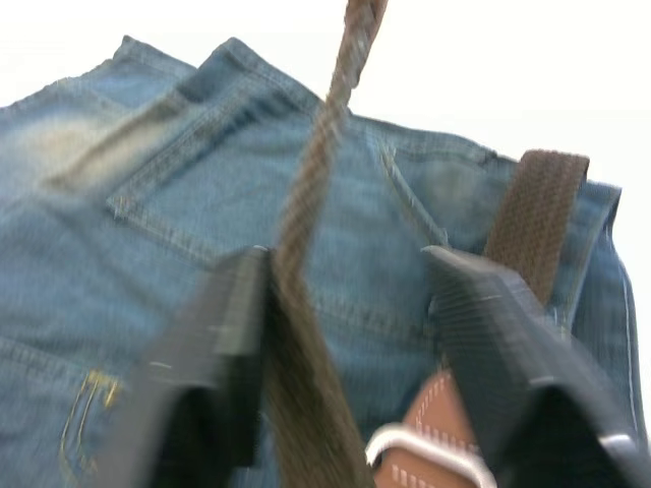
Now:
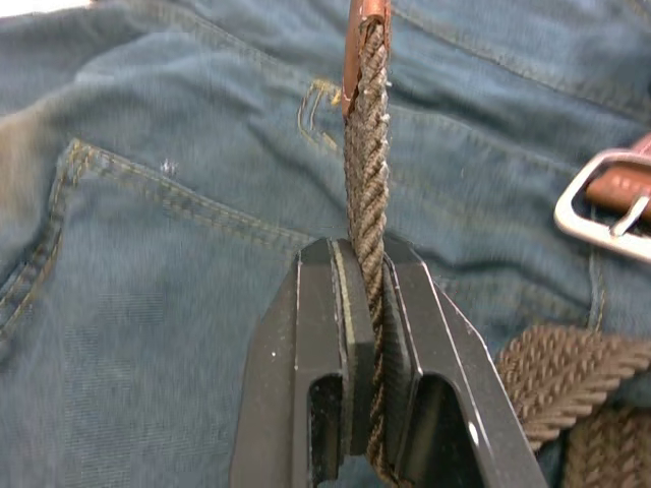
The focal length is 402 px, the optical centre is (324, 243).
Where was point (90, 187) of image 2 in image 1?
out of view
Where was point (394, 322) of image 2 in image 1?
on the gripper
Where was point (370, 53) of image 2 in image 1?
moved
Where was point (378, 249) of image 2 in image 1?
moved
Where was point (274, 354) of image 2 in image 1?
moved
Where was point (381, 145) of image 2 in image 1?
moved
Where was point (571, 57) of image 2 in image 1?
[360, 276]
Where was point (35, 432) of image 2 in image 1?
out of view
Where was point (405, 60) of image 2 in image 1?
hidden
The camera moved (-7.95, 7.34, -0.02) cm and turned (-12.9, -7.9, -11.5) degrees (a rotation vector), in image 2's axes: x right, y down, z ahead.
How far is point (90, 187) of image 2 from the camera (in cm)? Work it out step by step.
Match in image 1: out of view, so can't triangulate
Depth by eye ≈ 16.4 cm
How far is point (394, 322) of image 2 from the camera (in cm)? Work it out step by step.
Match in image 1: it moves with the camera, so can't triangulate
Depth by eye ≈ 6.4 cm
